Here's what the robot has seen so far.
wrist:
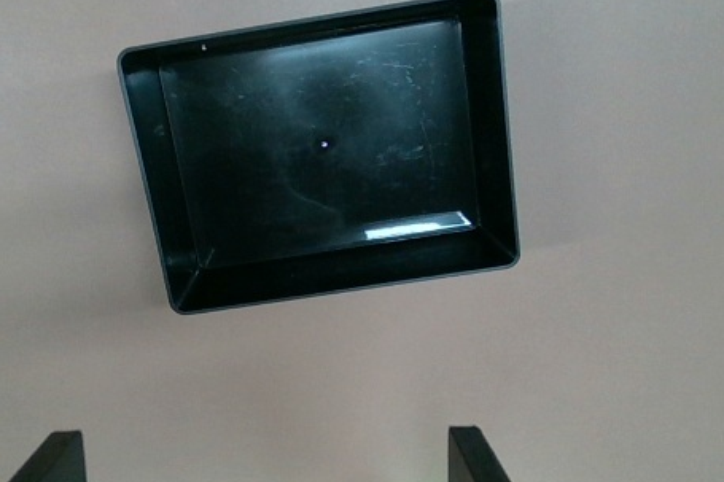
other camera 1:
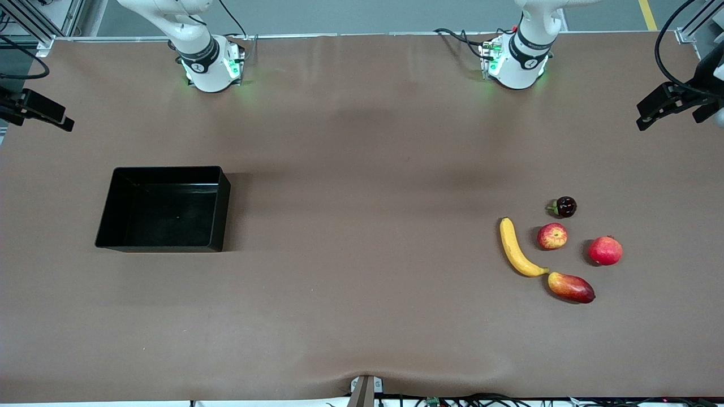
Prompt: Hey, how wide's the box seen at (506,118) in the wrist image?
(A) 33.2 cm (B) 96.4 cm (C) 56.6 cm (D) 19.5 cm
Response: A

